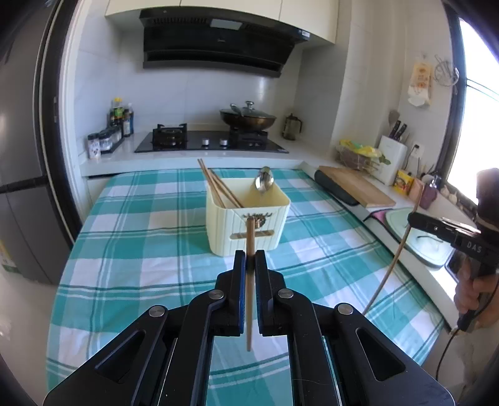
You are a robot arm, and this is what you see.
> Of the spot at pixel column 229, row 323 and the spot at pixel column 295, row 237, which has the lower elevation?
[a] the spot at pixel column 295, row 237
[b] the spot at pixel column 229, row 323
a
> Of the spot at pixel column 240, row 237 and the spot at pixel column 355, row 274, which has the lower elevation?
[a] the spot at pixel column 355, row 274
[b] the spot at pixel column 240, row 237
a
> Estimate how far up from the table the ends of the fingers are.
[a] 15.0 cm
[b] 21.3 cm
b
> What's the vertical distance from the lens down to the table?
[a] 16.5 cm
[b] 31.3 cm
b
